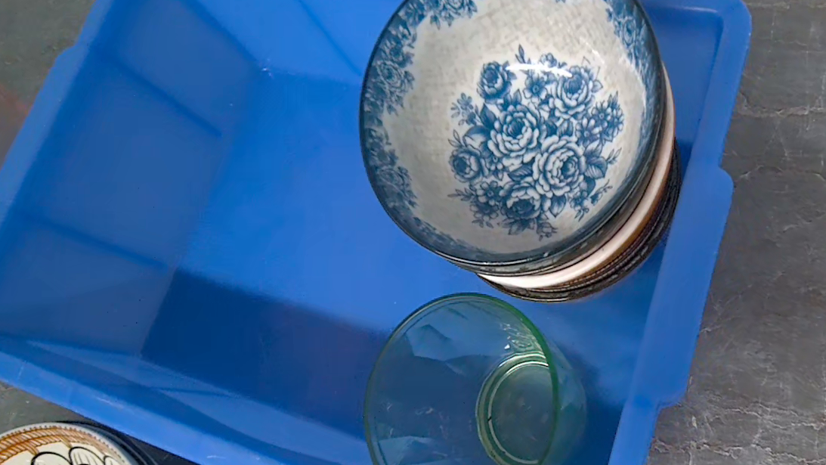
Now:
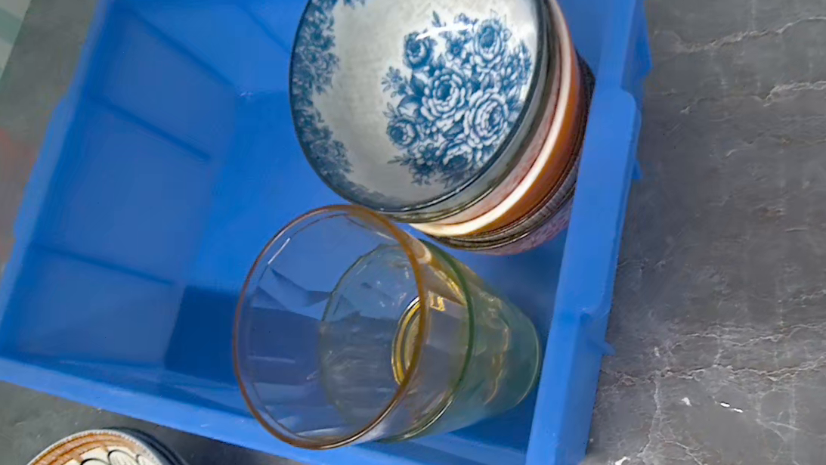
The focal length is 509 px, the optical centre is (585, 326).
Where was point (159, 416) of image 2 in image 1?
[157, 438]
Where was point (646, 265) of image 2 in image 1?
hidden
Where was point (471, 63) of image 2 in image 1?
[550, 105]
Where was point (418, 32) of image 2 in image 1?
[498, 63]
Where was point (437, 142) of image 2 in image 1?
[502, 181]
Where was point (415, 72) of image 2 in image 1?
[487, 103]
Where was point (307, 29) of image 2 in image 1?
[388, 43]
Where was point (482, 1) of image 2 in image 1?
[576, 47]
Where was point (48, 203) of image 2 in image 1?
[38, 166]
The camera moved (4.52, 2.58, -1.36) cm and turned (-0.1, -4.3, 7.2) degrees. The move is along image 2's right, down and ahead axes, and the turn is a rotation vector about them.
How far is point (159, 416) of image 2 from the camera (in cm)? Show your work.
In image 1: (157, 438)
Lens distortion: small
Without the rotation = (157, 438) rotated by (0.1, 4.3, -7.2) degrees = (234, 478)
Disparity in x = 234 - 159 = 75 px
Pixels from centre = 234 - 585 = -351 px
Depth = (focal length * move right - pixels from centre * move ahead) / disparity = (509 * 4.52 - (-351) * (-1.36)) / 75 = (2300.68 - 477.36) / 75 = 1823.32 / 75 = 24.3 cm
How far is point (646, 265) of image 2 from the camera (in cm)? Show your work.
In image 1: hidden, so can't triangulate
Depth ~ 29.6 cm
